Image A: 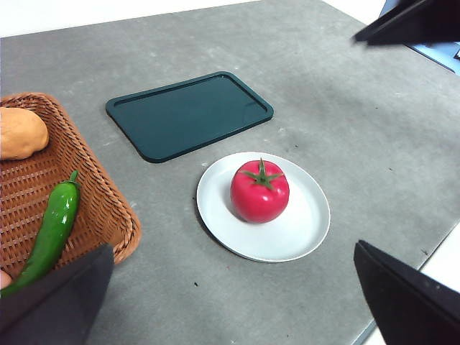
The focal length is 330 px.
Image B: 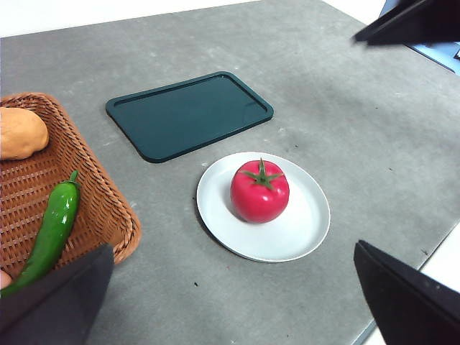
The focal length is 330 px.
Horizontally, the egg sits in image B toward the left.
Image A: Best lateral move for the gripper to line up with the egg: left.
